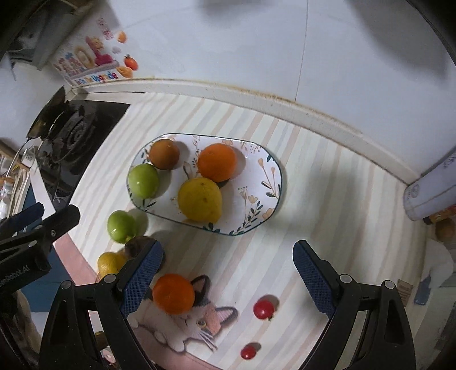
Operator: With col = 1 - int(2 * x / width), which index would the green apple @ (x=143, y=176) get, column 1 or column 0?
Robot: column 1
Operator: If you ran np.fliplr on the photo, which side would the green apple appear on, right or left?
Robot: right
